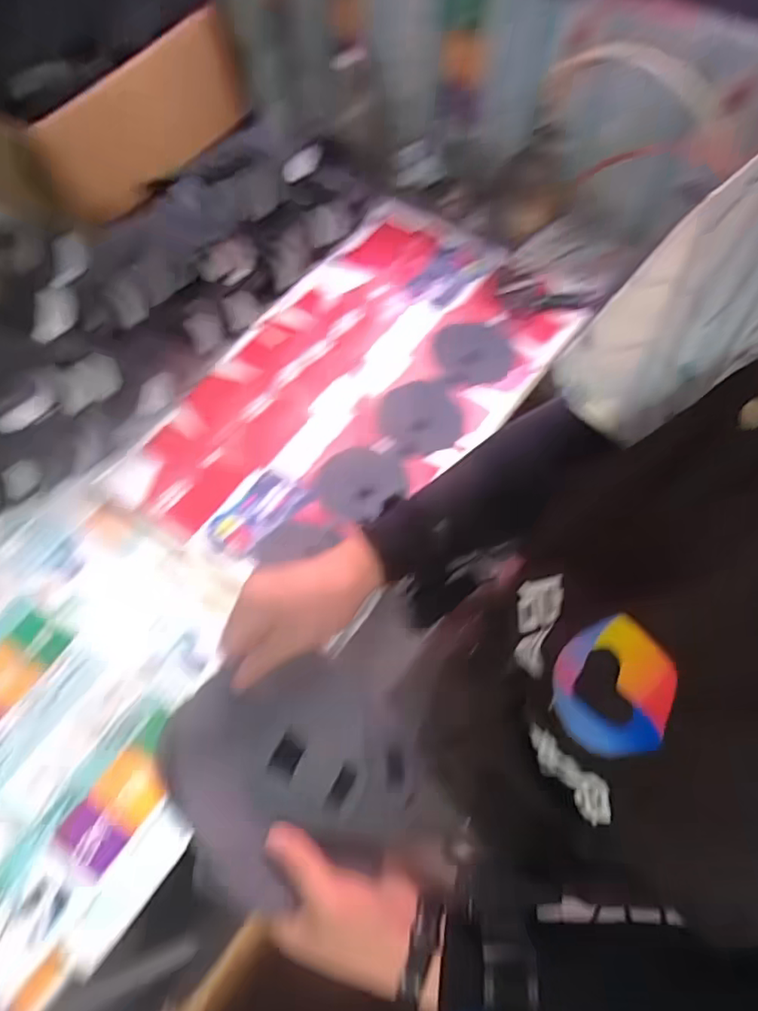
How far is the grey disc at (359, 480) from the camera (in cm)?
95.2
